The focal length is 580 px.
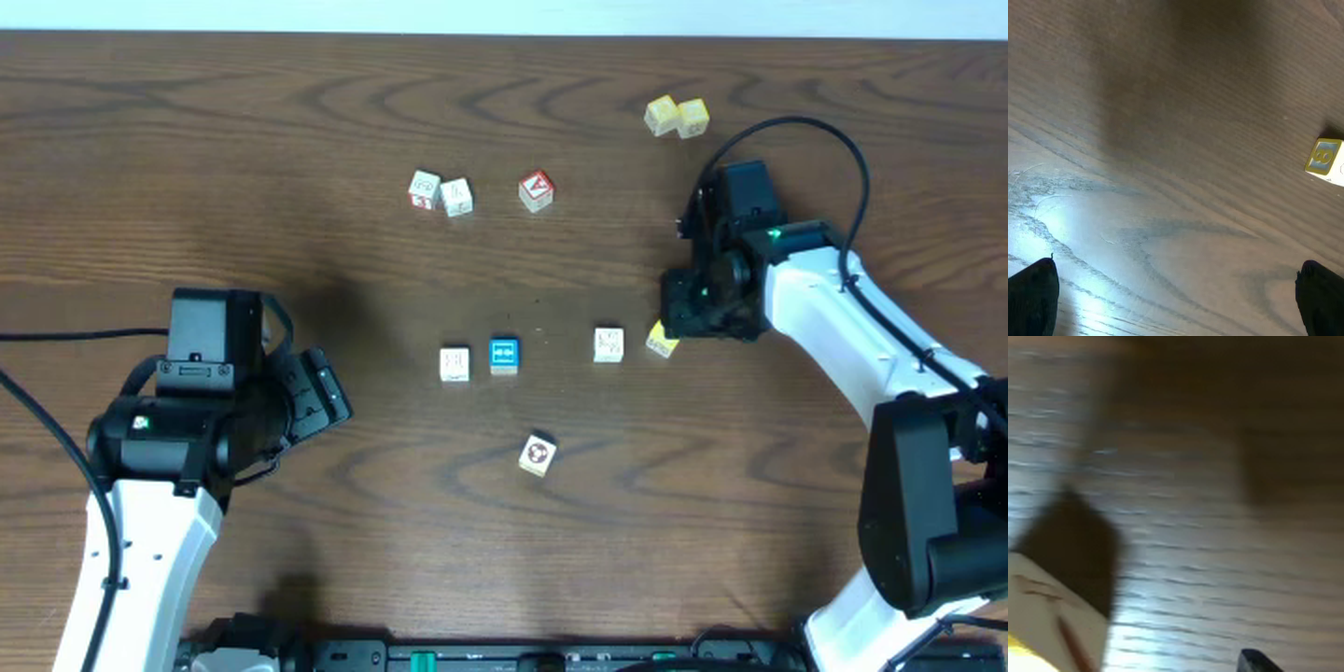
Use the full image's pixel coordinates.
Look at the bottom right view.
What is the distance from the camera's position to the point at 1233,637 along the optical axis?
135 millimetres

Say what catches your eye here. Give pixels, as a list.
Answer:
- yellow block (1028,651)

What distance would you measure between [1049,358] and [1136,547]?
4.5 centimetres

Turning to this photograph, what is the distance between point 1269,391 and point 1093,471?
40 mm

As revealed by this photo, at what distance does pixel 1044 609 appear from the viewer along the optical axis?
11.4 cm

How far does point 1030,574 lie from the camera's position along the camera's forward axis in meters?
0.123

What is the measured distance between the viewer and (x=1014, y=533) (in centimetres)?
12.7

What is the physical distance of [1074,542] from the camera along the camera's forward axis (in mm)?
128

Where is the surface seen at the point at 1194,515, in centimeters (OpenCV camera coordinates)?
(0.3, 0.2, 12.7)

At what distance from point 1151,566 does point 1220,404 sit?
39mm

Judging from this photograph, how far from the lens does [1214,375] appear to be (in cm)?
11.9

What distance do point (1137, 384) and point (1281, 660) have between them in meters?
0.070

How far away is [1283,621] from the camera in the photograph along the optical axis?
13.4 centimetres

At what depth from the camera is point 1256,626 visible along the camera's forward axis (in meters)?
0.135

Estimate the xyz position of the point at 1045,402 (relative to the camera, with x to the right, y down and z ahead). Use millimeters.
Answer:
(-28, -22, 120)
